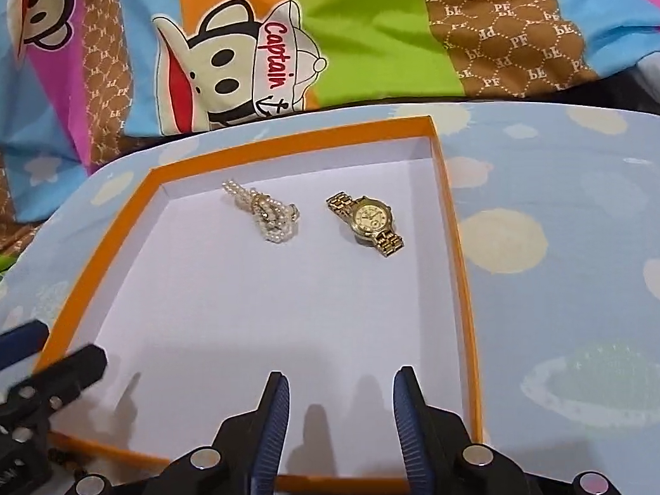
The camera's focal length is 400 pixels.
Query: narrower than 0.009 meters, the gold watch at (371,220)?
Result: no
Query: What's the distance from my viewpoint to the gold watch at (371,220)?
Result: around 200 millimeters
